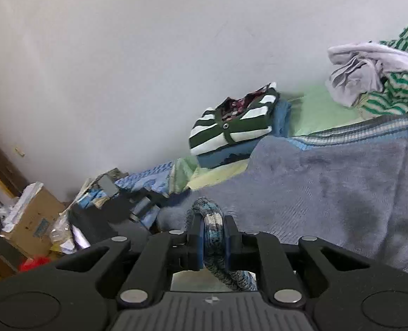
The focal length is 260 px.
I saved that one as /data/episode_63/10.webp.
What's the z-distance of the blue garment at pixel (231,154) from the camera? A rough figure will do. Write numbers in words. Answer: Sixty-one centimetres.
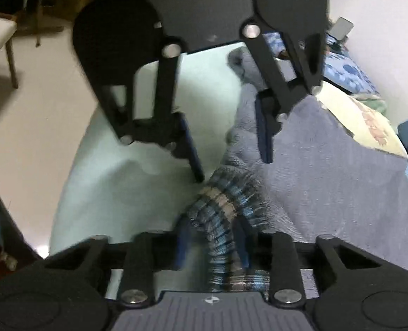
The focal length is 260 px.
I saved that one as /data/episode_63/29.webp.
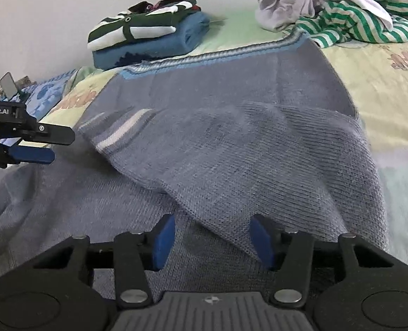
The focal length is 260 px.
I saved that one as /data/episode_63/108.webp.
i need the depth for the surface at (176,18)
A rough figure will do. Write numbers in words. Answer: Forty-three centimetres.
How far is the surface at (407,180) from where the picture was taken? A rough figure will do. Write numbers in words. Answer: Fifteen centimetres.
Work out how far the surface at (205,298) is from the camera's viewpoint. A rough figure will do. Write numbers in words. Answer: Six centimetres.
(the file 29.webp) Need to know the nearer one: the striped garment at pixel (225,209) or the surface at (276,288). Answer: The surface at (276,288).
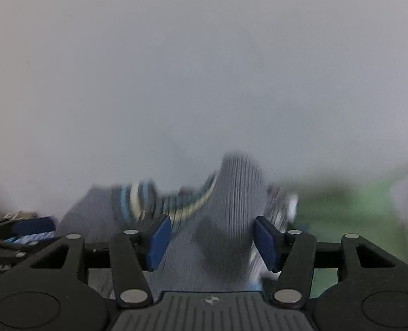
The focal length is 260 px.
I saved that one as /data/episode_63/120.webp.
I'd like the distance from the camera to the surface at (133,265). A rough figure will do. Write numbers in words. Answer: Seven centimetres.
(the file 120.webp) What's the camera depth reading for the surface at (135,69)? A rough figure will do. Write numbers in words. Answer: Thirty centimetres.
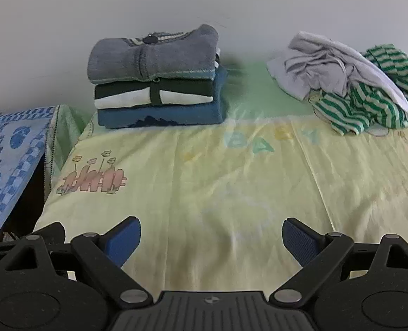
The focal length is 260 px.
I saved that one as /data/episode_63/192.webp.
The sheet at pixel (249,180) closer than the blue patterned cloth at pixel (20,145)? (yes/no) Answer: Yes.
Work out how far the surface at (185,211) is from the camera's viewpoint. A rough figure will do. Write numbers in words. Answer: Thirty-five centimetres.
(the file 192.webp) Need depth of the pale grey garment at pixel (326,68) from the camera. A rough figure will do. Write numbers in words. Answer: Forty-five centimetres.
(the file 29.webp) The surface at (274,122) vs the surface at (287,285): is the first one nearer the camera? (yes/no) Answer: No.
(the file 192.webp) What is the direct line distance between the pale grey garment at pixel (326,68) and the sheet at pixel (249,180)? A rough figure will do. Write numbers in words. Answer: Twenty-nine centimetres.
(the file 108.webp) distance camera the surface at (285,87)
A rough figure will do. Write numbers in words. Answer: Twenty-seven centimetres.
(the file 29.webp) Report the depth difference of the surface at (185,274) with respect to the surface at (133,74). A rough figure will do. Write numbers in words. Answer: Four centimetres.
